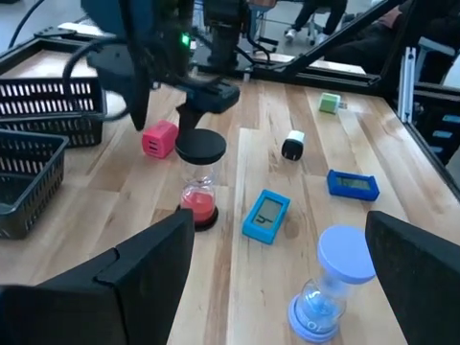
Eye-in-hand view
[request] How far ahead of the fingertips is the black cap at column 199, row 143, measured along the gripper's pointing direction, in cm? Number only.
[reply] 18.0
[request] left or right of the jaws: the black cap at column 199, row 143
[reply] left
